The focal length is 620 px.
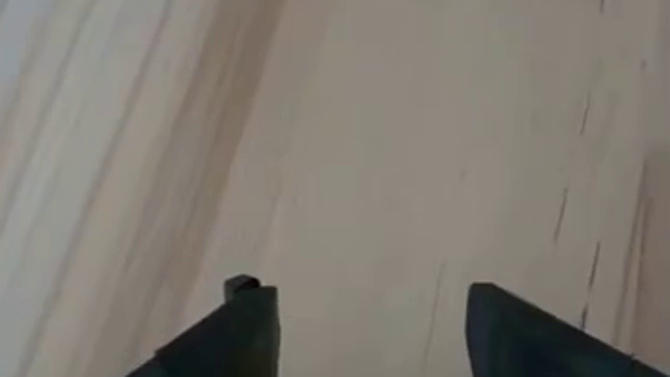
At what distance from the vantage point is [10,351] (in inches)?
7.40

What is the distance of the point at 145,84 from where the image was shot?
0.710 ft

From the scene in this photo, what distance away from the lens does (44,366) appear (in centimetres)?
18.1

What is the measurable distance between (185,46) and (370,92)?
0.07m

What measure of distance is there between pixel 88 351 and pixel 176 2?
0.13m

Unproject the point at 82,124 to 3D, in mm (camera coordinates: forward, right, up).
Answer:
(220, -90, 23)

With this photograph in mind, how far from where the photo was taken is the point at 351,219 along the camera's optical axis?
165mm

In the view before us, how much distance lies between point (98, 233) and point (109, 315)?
2.9cm

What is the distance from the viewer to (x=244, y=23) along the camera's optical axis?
211mm

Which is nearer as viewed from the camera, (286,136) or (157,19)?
(286,136)

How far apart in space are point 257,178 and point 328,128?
0.083 ft

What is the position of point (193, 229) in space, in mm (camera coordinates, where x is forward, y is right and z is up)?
(183, -42, -12)

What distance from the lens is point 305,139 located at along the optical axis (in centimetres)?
18.2

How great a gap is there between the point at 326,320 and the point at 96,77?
5.33 inches

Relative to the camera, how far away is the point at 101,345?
0.580 ft

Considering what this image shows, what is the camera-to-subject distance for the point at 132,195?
197 mm

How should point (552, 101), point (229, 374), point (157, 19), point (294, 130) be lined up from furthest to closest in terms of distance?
point (157, 19)
point (294, 130)
point (552, 101)
point (229, 374)

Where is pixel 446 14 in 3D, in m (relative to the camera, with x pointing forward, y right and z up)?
(0.182, 0.032, 0.051)

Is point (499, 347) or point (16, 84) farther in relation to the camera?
point (16, 84)

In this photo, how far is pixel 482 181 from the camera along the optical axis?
15.6 centimetres

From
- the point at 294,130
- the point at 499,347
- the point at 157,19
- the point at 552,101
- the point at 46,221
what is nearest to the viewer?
the point at 499,347

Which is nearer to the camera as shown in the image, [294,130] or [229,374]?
[229,374]
